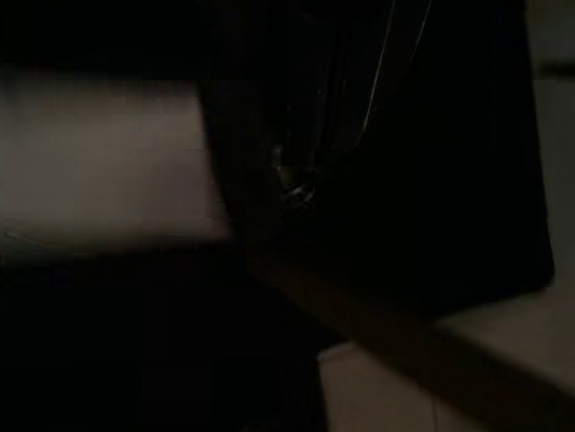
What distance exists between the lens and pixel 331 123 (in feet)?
0.254

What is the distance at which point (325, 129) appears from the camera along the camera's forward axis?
7.9cm

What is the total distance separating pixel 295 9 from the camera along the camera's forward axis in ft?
0.198

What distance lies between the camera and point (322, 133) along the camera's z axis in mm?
80

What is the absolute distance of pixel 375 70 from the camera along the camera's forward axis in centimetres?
6.9

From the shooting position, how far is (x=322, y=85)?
7.0 cm

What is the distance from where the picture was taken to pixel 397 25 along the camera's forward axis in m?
0.068

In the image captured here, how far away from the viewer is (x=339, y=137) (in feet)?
0.266
